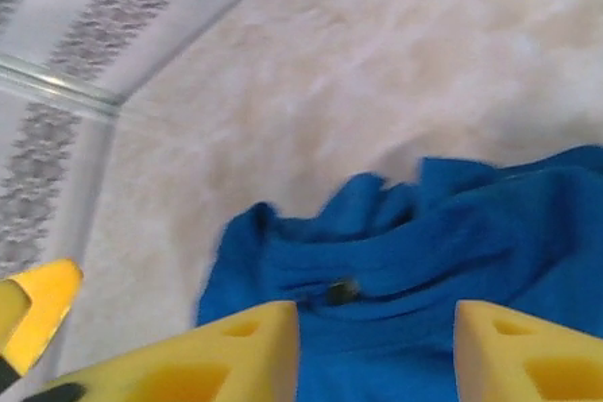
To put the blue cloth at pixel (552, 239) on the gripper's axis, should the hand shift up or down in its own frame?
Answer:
down
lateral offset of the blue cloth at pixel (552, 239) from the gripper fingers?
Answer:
right 0.062 metres
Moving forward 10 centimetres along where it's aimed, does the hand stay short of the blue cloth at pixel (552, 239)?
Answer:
no
